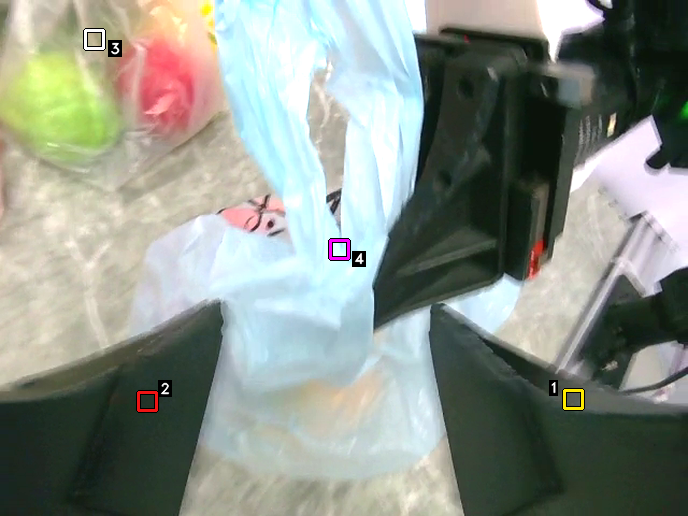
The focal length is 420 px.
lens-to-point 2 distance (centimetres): 9
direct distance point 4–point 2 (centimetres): 10
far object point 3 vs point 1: point 3
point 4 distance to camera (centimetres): 17
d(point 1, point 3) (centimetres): 33
